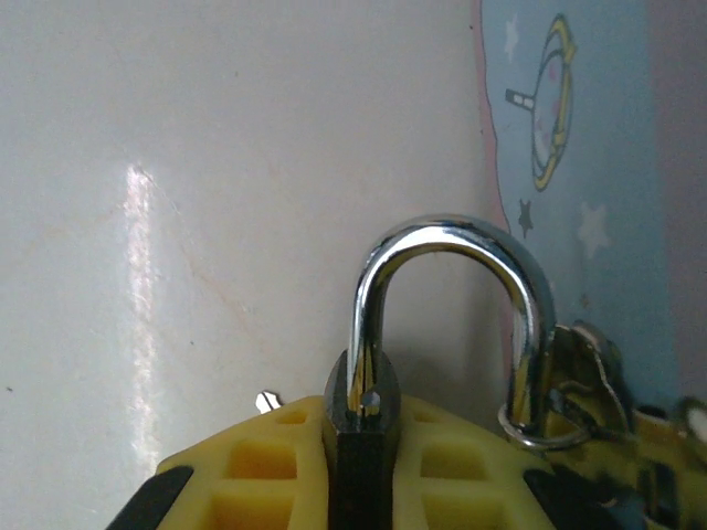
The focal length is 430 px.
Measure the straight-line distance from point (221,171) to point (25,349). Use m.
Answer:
Around 0.065 m
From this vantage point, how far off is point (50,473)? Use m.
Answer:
Around 0.105 m
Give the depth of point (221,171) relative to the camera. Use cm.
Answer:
Around 10.2 cm
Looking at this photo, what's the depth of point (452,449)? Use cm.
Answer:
Around 7.2 cm
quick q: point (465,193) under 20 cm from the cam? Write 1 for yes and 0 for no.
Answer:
1
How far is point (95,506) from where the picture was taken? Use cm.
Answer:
Around 10.5 cm
